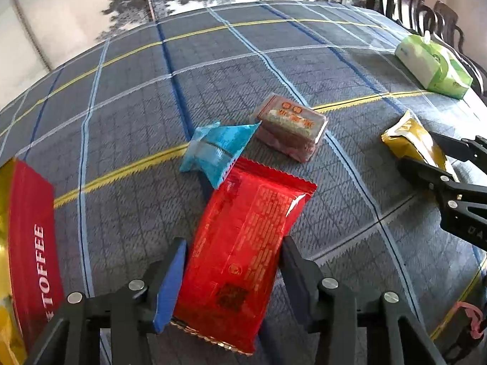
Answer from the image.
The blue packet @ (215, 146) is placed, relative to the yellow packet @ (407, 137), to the left in this shot.
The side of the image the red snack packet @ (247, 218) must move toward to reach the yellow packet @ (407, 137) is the right.
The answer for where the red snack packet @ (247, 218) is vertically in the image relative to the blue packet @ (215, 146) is down.
